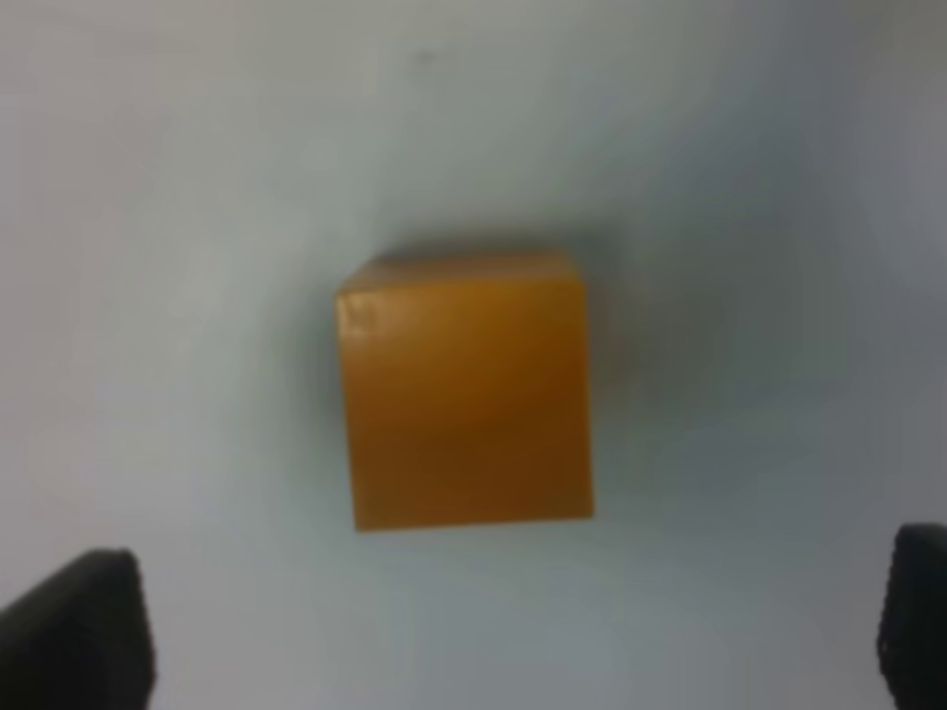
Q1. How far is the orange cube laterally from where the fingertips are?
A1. 0.3 cm left

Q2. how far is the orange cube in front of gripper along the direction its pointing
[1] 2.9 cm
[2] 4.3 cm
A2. [1]

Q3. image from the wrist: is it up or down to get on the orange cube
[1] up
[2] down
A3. [1]

